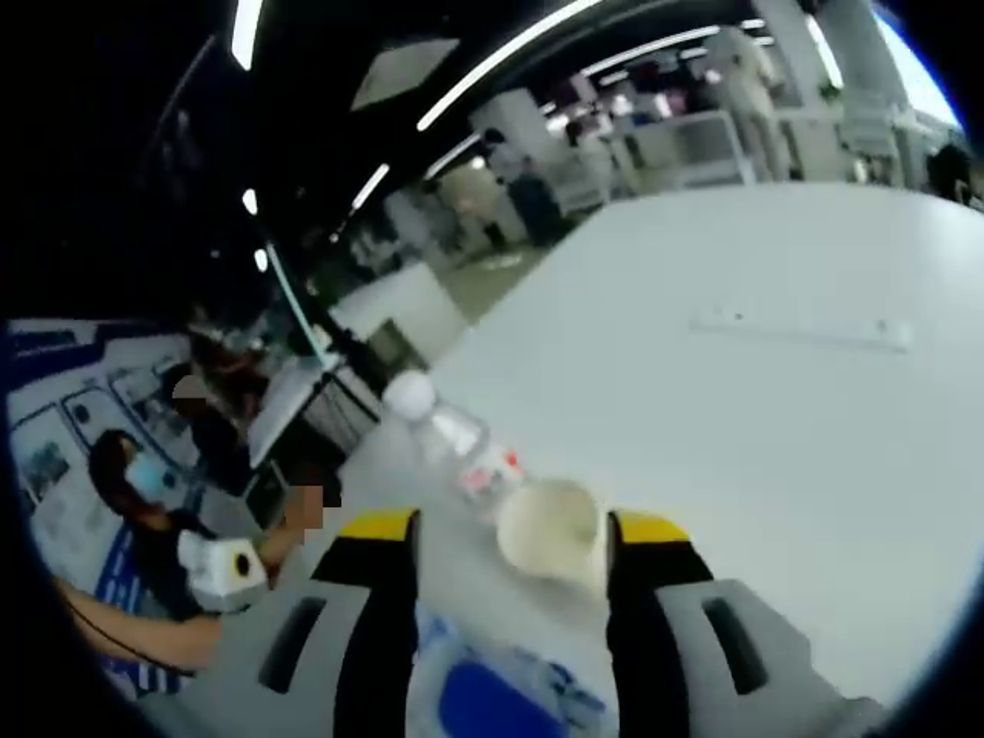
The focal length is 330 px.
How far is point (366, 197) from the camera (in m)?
4.135
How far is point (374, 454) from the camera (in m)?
0.514
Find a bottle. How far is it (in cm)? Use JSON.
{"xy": [455, 445], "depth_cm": 21.0}
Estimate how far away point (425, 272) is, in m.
1.921
